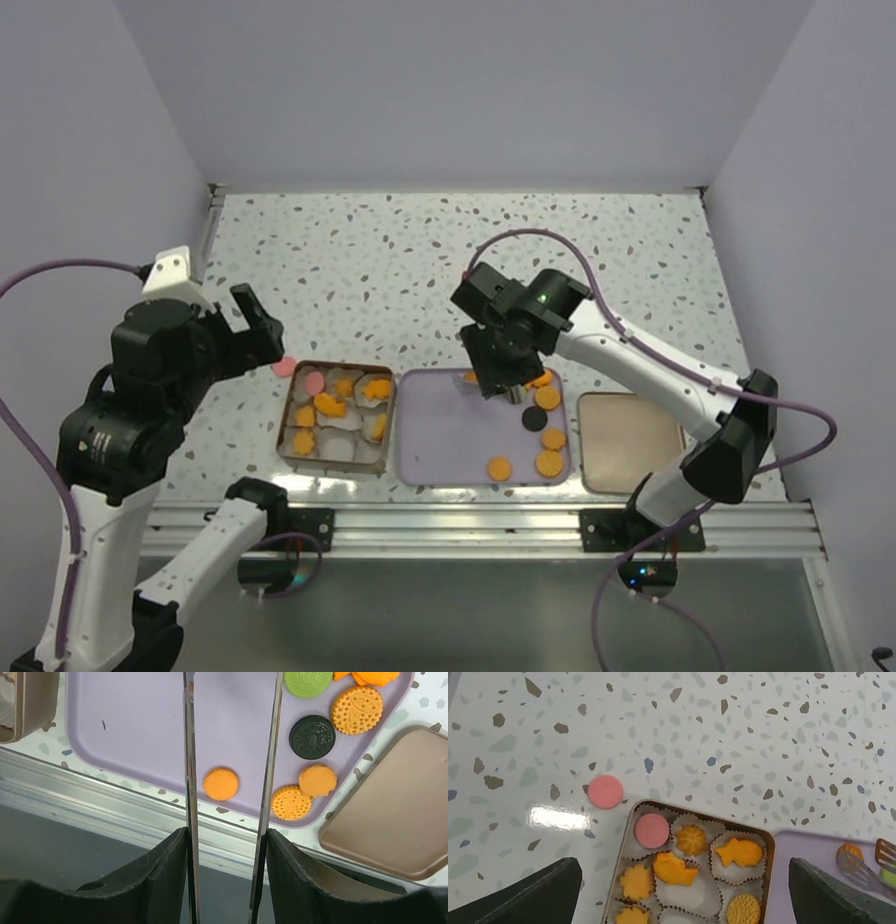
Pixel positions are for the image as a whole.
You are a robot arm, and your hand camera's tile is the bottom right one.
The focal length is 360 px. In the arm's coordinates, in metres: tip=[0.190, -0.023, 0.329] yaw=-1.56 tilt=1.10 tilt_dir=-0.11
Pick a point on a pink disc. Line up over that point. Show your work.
Pink disc: pixel (651, 828)
Where the gripper would land: (635, 883)
Error right in the image ~ 0.017 m
Error up in the image ~ 0.068 m
Image right, in the arm's axes = (cos(yaw), sin(yaw)) = (cos(-1.56), sin(-1.56)) = (0.011, -1.000)
Image up, in the arm's axes = (-sin(yaw), cos(yaw)) = (1.000, 0.011)
Move = error right * image right + error up * image up = 0.017 * (0.011, -1.000) + 0.068 * (1.000, 0.011) = (0.068, -0.016) m
Goal = tip + move = (0.190, -0.023) + (0.068, -0.016) = (0.258, -0.039) m
Length of the move = sqrt(0.068**2 + (-0.016)**2) = 0.070 m
Already lined up (within 0.02 m)? 0.070 >= 0.02, so no
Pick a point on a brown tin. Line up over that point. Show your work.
Brown tin: pixel (764, 899)
Where the gripper would land: (635, 883)
Error right in the image ~ 0.158 m
Error up in the image ~ -0.019 m
Image right, in the arm's axes = (cos(yaw), sin(yaw)) = (cos(-1.56), sin(-1.56)) = (0.011, -1.000)
Image up, in the arm's axes = (-sin(yaw), cos(yaw)) = (1.000, 0.011)
Move = error right * image right + error up * image up = 0.158 * (0.011, -1.000) + (-0.019) * (1.000, 0.011) = (-0.017, -0.158) m
Goal = tip + move = (0.190, -0.023) + (-0.017, -0.158) = (0.173, -0.181) m
Length of the move = sqrt((-0.017)**2 + (-0.158)**2) = 0.159 m
Already lined up (within 0.02 m)? 0.159 >= 0.02, so no
